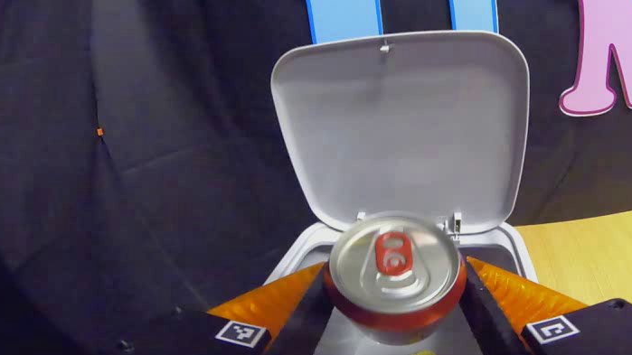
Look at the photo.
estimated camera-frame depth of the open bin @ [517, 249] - 20.8 centimetres
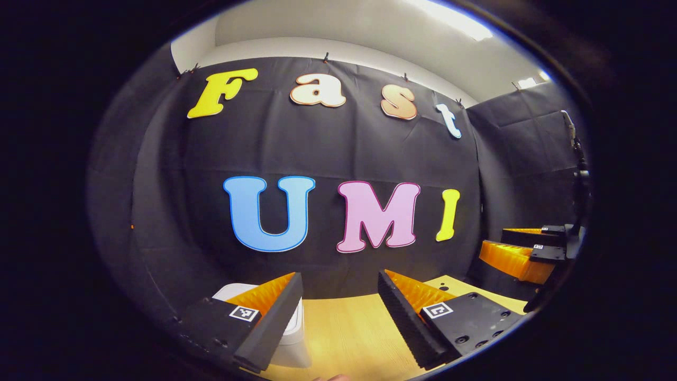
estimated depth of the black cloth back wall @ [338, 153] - 61.2 centimetres
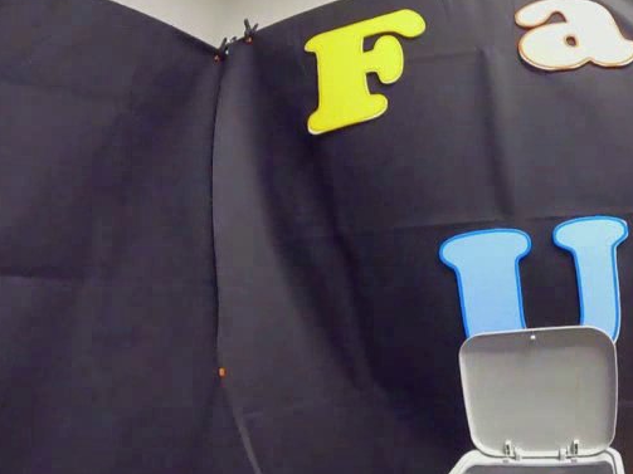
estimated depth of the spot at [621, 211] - 52.5 centimetres
